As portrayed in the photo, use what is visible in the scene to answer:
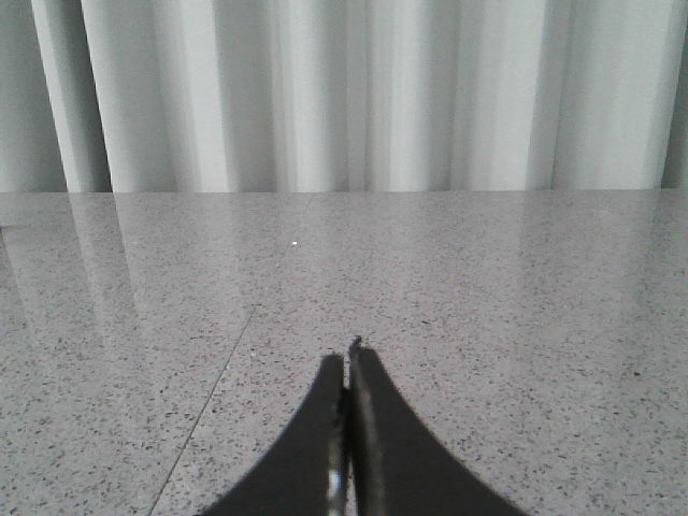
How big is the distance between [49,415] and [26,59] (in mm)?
608

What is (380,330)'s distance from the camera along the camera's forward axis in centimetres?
35.2

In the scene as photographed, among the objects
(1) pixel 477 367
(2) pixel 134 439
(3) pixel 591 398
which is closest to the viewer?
(2) pixel 134 439

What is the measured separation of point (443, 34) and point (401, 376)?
0.47 metres

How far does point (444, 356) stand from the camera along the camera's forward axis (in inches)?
12.61

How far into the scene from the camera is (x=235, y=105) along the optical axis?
68.3 centimetres

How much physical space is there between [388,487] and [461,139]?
66.5 cm

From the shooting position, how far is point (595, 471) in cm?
23.3

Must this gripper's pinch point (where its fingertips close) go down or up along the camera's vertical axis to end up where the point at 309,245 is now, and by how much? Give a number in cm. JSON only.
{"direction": "up", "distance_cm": 3.2}

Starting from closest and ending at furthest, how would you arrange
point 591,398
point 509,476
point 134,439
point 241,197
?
point 509,476 < point 134,439 < point 591,398 < point 241,197

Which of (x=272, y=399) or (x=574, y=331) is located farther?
(x=574, y=331)

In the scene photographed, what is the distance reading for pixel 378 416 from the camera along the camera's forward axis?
0.279 ft

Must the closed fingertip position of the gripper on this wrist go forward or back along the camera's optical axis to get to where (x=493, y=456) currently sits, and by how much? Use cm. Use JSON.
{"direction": "forward", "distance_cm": 12.6}

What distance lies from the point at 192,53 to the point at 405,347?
50.1 cm

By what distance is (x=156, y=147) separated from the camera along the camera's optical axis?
0.73 meters

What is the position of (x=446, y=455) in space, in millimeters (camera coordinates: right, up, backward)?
(15, -29, -74)

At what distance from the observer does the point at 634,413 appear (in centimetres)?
26.8

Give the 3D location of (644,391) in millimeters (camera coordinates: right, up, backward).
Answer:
(162, -78, -284)

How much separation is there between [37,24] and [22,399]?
0.55m

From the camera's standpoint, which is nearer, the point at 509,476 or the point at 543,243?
the point at 509,476

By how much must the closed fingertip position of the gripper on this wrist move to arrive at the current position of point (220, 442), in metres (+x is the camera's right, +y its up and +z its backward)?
(-0.060, -0.062, -0.139)

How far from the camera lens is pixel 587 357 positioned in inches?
12.48

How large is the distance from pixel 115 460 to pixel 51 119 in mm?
643

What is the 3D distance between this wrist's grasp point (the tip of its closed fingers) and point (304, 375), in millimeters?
195

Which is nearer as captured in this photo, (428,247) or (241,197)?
(428,247)

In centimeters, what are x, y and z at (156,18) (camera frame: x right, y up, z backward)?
(-23.4, 28.8, -67.9)

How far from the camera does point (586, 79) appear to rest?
25.73 inches
